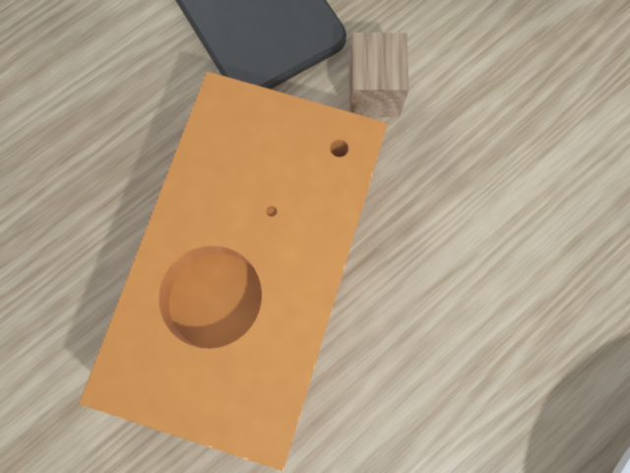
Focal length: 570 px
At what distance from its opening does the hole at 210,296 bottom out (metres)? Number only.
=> 0.02
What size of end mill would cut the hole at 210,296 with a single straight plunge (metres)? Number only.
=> 0.04
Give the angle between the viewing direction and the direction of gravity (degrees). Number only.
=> 13
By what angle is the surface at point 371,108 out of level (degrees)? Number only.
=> 90
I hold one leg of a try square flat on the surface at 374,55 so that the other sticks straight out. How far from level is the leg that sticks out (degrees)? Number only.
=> 90
